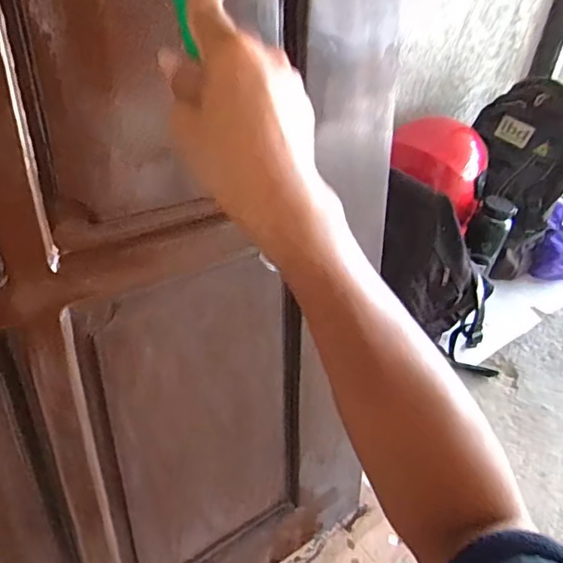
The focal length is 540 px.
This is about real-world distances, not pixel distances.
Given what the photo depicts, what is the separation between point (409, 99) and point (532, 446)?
0.84 meters

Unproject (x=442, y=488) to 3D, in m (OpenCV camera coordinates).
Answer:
(0.097, 0.124, 0.327)

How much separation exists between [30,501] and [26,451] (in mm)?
59

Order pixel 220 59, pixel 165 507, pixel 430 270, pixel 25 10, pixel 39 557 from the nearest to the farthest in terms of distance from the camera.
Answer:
pixel 220 59
pixel 25 10
pixel 39 557
pixel 165 507
pixel 430 270

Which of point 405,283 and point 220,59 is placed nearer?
point 220,59

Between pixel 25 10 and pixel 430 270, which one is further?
pixel 430 270

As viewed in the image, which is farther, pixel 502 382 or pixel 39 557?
pixel 502 382

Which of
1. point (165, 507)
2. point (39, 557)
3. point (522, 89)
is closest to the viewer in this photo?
point (39, 557)

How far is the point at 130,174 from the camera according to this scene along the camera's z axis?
42.9cm

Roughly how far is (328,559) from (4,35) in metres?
0.79

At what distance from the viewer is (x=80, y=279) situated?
0.45 m

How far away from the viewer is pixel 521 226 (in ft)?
4.62

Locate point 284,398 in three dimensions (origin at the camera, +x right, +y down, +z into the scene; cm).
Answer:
(0.4, 14.3, 66.8)

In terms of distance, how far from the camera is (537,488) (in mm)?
955

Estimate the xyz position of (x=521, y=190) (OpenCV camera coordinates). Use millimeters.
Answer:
(643, -242, 1415)

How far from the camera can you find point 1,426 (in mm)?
452

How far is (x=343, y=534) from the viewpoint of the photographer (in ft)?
2.81

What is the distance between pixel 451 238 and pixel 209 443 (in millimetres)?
616

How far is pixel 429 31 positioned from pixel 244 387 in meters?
1.03

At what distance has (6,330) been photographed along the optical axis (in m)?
0.42

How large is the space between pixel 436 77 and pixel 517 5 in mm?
352

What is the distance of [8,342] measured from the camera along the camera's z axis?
16.87 inches

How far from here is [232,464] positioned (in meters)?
0.66
